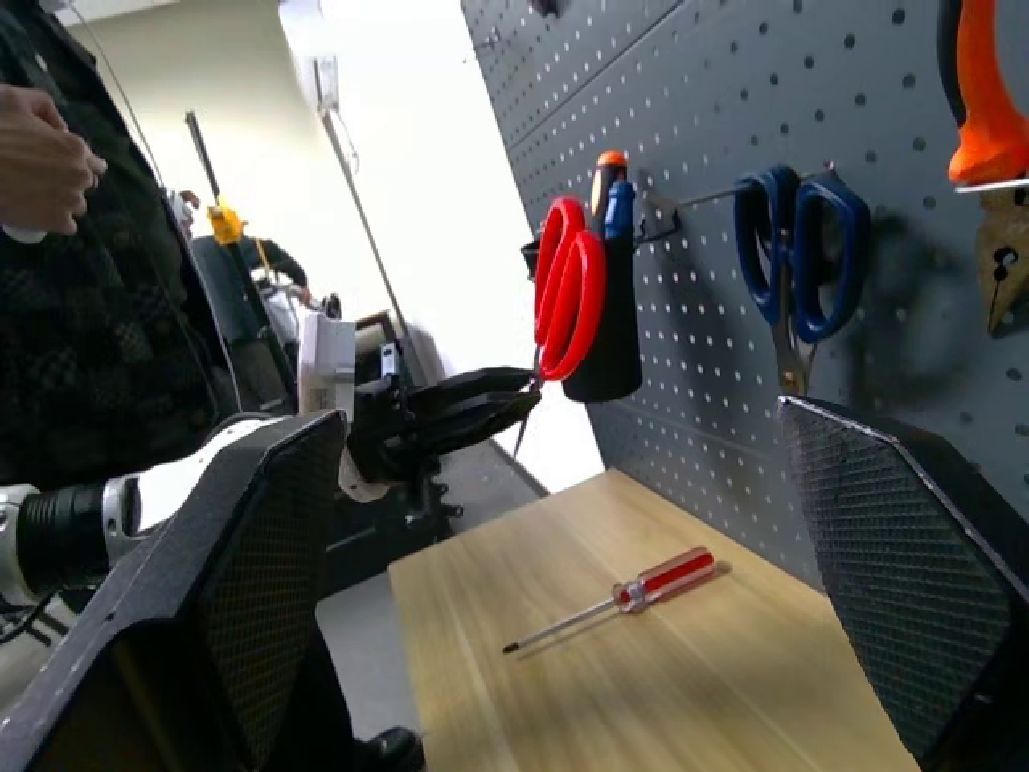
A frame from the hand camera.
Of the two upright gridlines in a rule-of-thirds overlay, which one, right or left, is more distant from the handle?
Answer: left
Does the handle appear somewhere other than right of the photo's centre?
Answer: no
